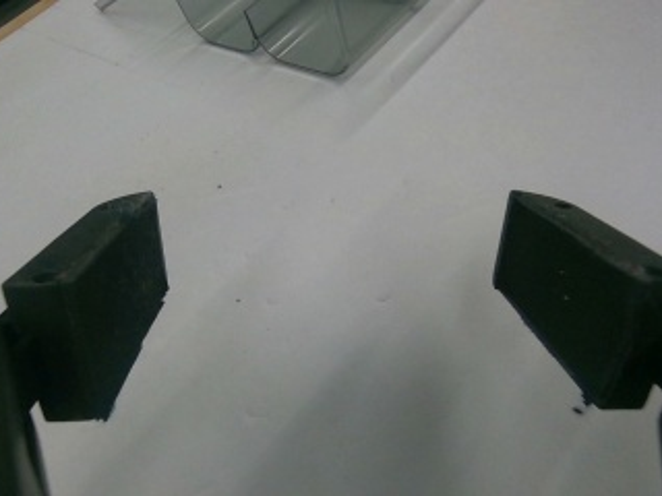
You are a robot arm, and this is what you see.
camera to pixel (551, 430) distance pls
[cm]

11.0 cm

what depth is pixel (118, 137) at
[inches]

8.8 in

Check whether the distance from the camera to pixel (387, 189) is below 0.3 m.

yes

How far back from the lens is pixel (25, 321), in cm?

6.7 cm

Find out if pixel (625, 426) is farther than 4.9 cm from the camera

yes

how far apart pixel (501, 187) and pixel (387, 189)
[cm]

3.8 cm

